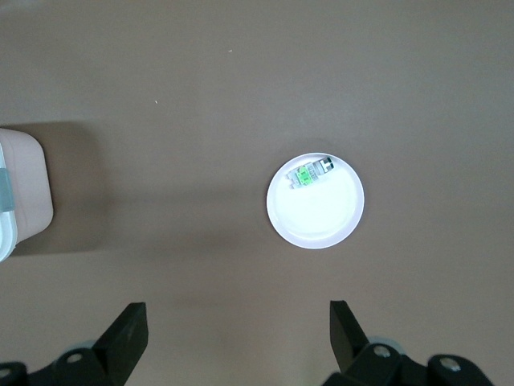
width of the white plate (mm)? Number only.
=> 185
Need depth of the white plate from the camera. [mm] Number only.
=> 609
